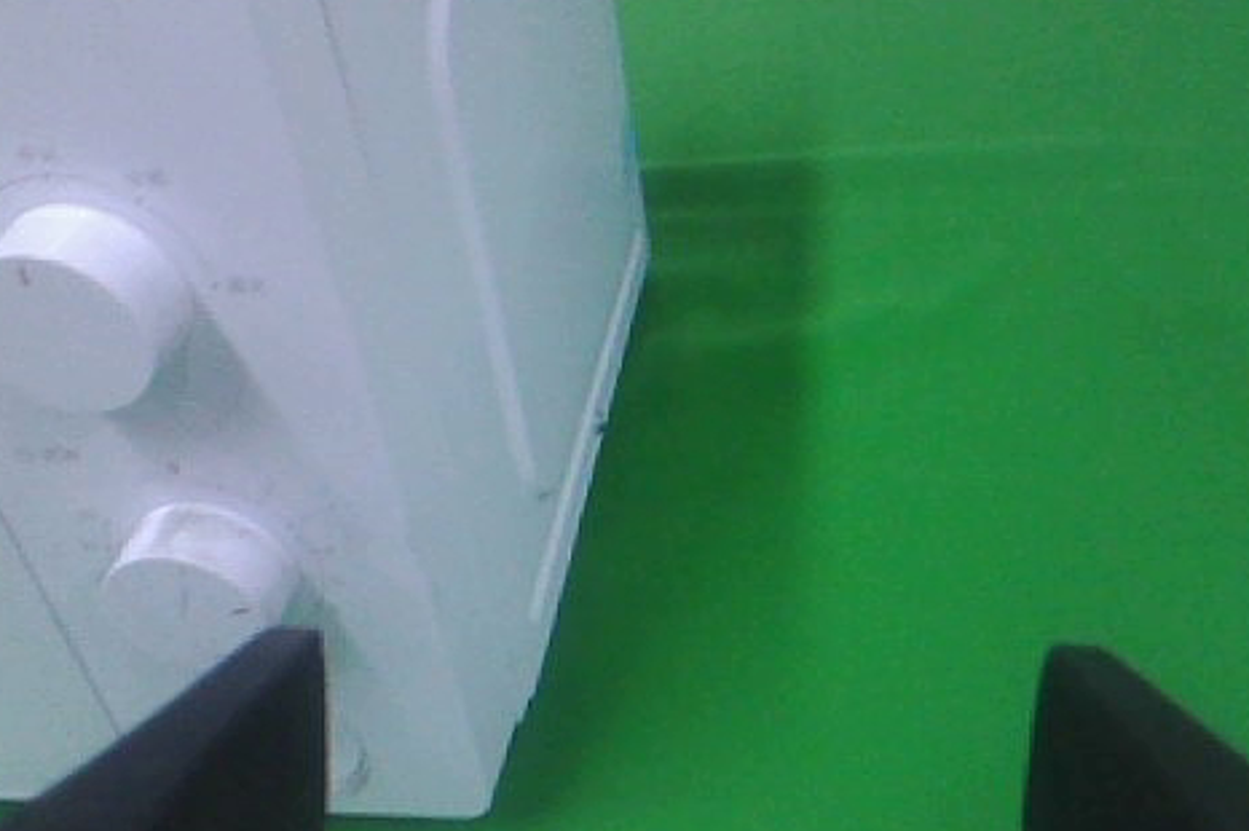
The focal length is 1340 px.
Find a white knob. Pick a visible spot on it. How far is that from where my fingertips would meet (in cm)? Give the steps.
Where the fingertips would meet: at (692, 731), depth ≈ 12.0 cm
White knob: at (73, 309), depth ≈ 24.4 cm
Forward = object depth - fingertip depth = 24.4 - 12.0 = 12.4 cm
Right of the fingertips ≈ -11.2 cm
Down from the fingertips ≈ -4.5 cm
Straight-line distance = sqrt(forward^2 + right^2 + down^2) = sqrt(12.4^2 + (-11.2)^2 + (-4.5)^2) = 17.3 cm
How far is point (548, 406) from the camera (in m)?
0.412
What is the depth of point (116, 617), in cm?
29.2
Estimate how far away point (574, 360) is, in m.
0.446
